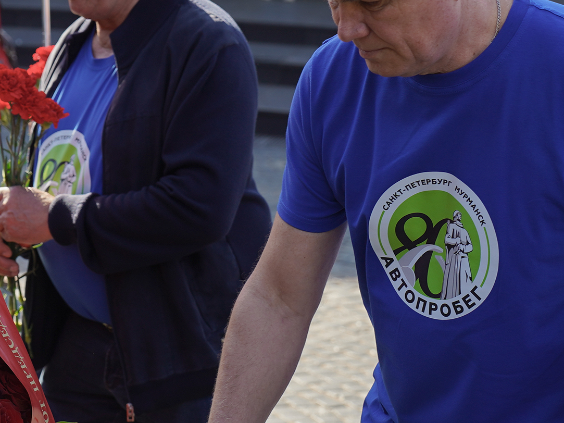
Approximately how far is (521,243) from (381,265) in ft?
0.80

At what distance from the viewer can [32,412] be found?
190cm

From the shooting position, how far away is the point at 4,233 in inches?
109

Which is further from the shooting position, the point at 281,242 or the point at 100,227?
the point at 100,227

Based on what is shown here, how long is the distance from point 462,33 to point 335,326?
4.34m

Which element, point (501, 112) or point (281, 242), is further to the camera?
point (281, 242)

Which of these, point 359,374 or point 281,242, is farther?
point 359,374

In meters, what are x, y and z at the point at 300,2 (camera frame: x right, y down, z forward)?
(0.21, -2.48, 14.98)

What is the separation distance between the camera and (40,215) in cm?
273

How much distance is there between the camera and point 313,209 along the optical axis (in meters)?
2.10

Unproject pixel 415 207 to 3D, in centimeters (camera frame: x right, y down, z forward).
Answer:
(20, -1, 189)

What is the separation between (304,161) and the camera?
2096mm

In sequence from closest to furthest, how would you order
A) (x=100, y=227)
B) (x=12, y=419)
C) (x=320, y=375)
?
(x=12, y=419) → (x=100, y=227) → (x=320, y=375)

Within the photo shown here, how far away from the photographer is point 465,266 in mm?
1849

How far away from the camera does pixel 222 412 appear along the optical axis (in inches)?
82.7

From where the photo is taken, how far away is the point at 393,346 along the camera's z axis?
6.42ft

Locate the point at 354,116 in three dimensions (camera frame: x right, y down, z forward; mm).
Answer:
(114, -150, 1993)

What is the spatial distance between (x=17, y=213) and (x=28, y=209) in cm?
3

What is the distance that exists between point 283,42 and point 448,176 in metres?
11.2

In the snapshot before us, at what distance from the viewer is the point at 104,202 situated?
104 inches

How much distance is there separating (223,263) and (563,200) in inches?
47.2

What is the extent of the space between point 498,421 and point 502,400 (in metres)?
0.04

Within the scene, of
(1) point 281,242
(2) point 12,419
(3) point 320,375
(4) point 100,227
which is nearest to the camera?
(2) point 12,419
